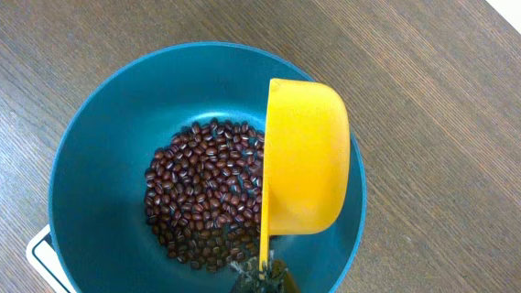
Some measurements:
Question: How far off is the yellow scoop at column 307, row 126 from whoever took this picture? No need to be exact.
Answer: Maybe 11 cm.

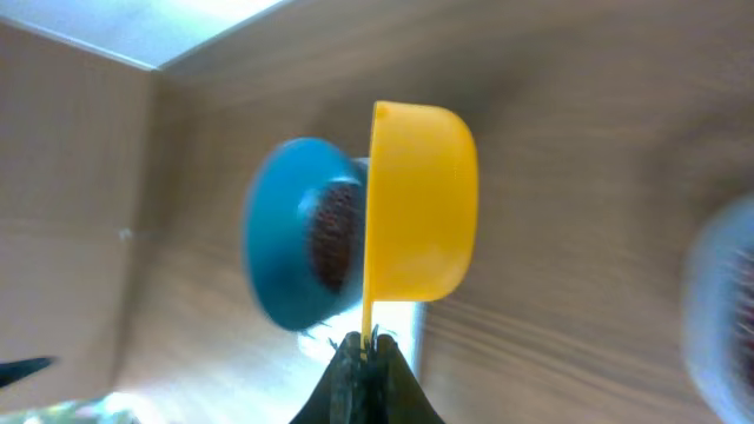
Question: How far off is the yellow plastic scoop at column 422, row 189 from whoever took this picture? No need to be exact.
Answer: Maybe 10 cm.

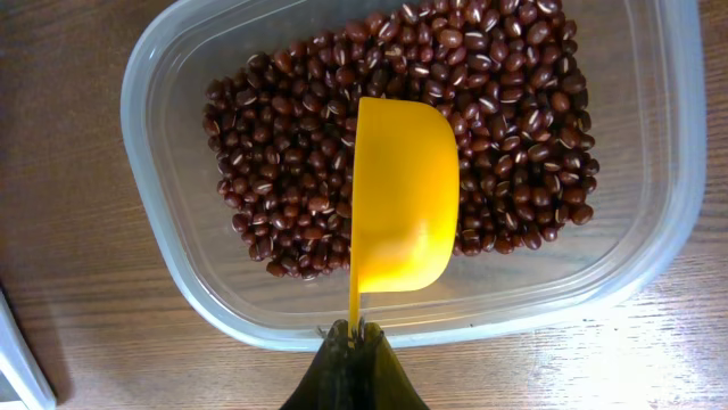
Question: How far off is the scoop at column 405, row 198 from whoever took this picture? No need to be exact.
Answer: Maybe 10 cm.

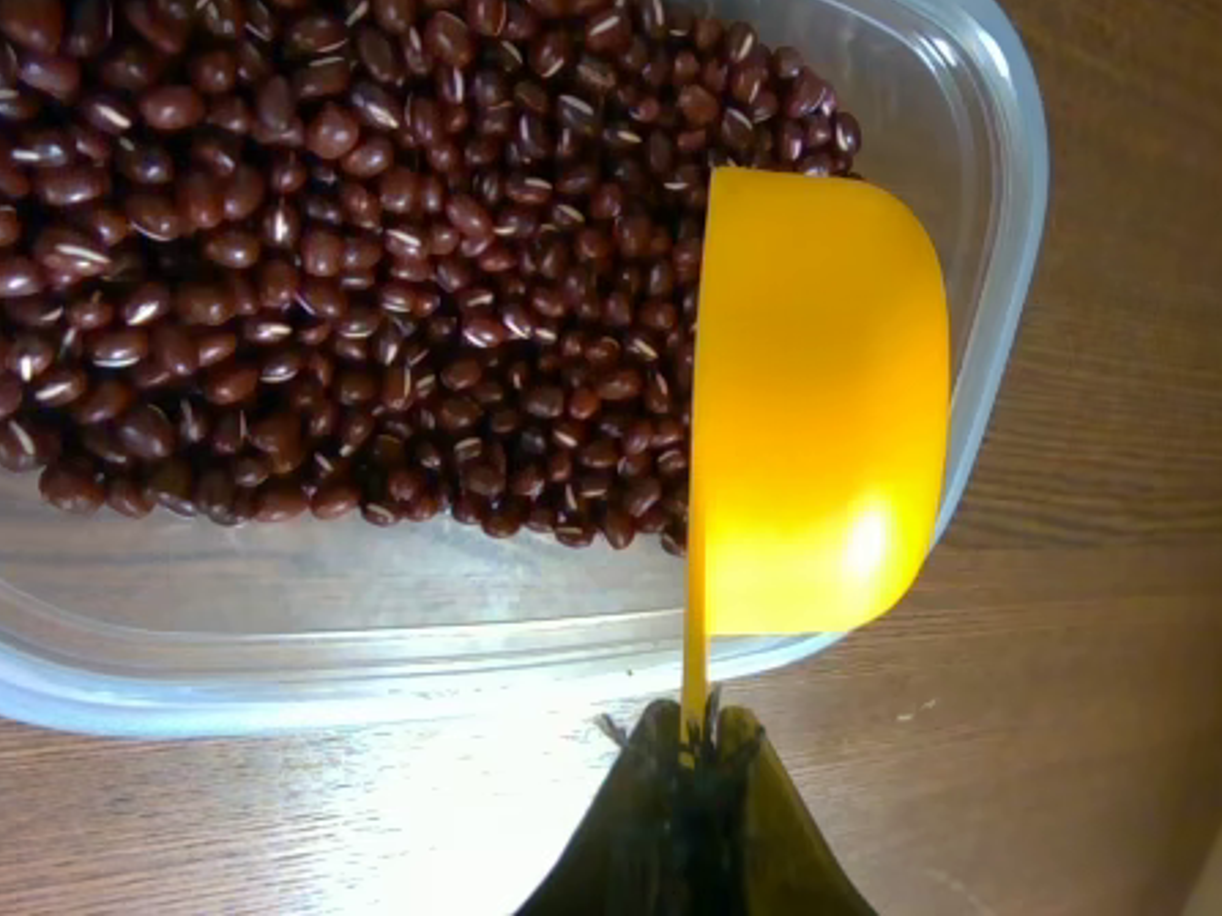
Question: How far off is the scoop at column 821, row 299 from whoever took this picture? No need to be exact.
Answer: Maybe 10 cm.

